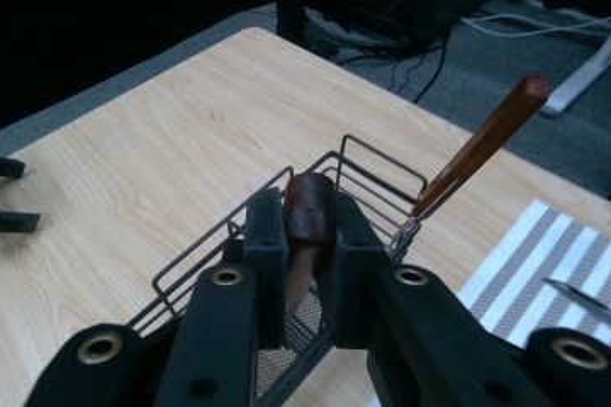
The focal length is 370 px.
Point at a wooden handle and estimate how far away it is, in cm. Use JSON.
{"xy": [525, 100], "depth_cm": 15.3}
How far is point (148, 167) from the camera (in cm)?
45.0
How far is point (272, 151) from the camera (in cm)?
45.0
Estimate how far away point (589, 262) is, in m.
0.340
